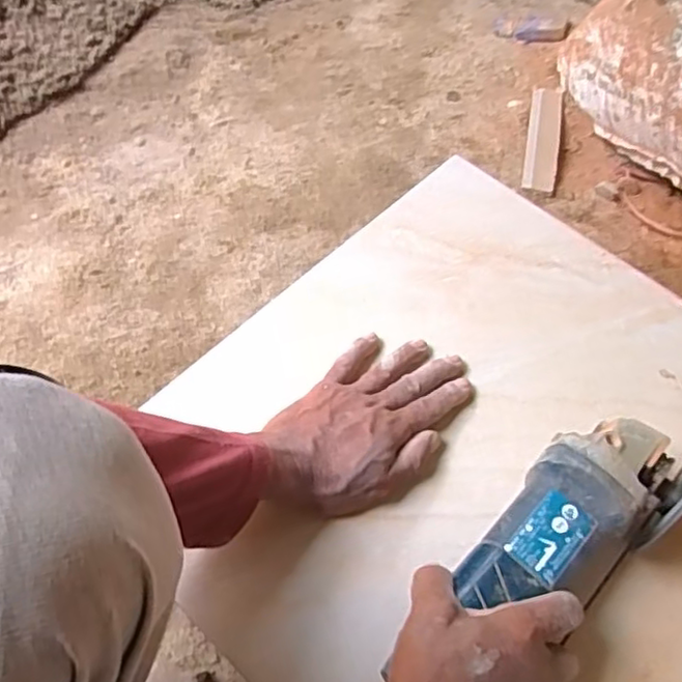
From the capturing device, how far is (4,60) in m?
0.857

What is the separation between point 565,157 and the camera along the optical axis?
0.897 m

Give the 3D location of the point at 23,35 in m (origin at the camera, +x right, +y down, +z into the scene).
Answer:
(-0.406, -0.390, 0.882)

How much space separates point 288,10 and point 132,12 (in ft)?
0.771

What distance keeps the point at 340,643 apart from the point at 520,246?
402 mm

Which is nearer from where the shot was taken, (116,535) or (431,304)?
(116,535)

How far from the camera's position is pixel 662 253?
0.814 metres

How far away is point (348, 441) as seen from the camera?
505 mm

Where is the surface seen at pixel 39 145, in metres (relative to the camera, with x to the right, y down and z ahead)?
(-0.360, -0.233, 0.825)

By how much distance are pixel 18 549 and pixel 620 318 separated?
0.579m

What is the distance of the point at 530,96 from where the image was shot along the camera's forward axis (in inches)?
36.88

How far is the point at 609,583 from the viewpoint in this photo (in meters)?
0.502

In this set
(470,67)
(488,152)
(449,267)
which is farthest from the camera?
(470,67)

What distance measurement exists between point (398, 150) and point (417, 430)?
444mm

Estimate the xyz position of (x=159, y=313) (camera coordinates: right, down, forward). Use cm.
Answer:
(-18.3, -2.8, 69.6)

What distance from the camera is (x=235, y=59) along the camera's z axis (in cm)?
96.7

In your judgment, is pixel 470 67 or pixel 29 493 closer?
pixel 29 493

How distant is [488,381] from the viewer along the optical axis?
588 mm

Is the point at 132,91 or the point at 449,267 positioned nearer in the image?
the point at 449,267

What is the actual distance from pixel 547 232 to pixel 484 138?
0.257 metres

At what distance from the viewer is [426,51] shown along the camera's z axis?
99.6 centimetres

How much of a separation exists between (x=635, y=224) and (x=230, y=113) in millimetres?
527

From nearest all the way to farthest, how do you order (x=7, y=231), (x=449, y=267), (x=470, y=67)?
(x=449, y=267) < (x=7, y=231) < (x=470, y=67)
